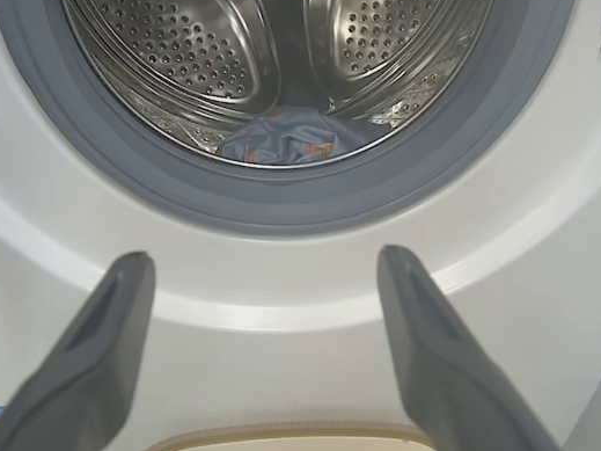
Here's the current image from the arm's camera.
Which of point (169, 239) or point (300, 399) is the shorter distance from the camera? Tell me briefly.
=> The nearer one is point (169, 239).
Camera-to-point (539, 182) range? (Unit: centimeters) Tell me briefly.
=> The camera is 39 centimeters from point (539, 182).
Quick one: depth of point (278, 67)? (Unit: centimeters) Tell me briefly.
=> It's roughly 58 centimeters from the lens.
